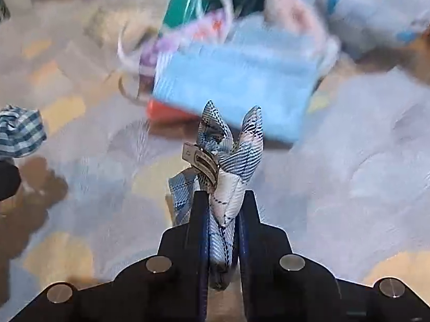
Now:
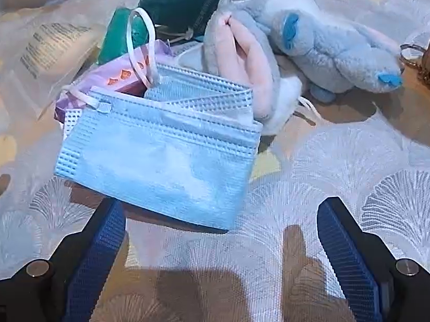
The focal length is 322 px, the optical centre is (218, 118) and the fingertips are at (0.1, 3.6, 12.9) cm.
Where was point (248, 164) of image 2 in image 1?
[309, 92]
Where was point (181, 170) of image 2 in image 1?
[260, 94]
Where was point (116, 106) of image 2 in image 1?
[204, 50]
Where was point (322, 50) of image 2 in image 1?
[356, 15]
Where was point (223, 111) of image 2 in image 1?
[290, 51]
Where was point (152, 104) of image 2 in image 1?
[233, 48]
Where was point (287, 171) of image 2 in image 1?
[334, 105]
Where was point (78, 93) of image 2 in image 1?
[170, 41]
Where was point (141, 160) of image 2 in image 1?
[227, 88]
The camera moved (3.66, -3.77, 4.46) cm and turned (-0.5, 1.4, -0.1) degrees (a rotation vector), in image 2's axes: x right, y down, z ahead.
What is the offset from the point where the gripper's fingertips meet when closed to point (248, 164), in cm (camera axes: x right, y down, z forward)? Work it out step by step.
Same point in image 1: (309, 92)
Lens distortion: small
Without the rotation = (309, 92) rotated by (0.5, -1.4, 0.1) degrees = (301, 90)
Parallax in y = 90 - 164 = -74 px
Pixels from centre = 90 - 118 = -28 px
Depth = (focal length * move down - pixels from centre * move ahead) / parallax = (322 * (-3.77) - (-28) * 4.46) / (-74) = (-1213.94 - (-124.88)) / (-74) = -1089.06 / (-74) = 14.7 cm
Right of the camera = (x - centre x) * depth / focal length = (248 - 218) * 14.7 / 322 = 1.4 cm
Down from the camera = (y - centre y) * depth / focal length = (164 - 118) * 14.7 / 322 = 2.1 cm
Offset = (right, down, depth) - fingertips = (1.4, 2.1, 14.7) - (0.1, 3.6, 12.9) = (1.3, -1.5, 1.8) cm
Would the fingertips close on that exact spot? no
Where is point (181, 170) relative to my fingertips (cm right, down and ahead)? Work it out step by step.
Same point in image 1: (260, 94)
Lens distortion: small
Without the rotation = (260, 94) rotated by (0.5, -1.4, 0.1) degrees = (252, 91)
Parallax in y = 91 - 170 = -79 px
Pixels from centre = 91 - 118 = -27 px
Depth = (focal length * move down - pixels from centre * move ahead) / parallax = (322 * (-3.77) - (-27) * 4.46) / (-79) = (-1213.94 - (-120.42)) / (-79) = -1093.52 / (-79) = 13.8 cm
Right of the camera = (x - centre x) * depth / focal length = (181 - 218) * 13.8 / 322 = -1.6 cm
Down from the camera = (y - centre y) * depth / focal length = (170 - 118) * 13.8 / 322 = 2.2 cm
Offset = (right, down, depth) - fingertips = (-1.6, 2.2, 13.8) - (0.1, 3.6, 12.9) = (-1.7, -1.4, 0.9) cm
Would the fingertips close on that exact spot? maybe
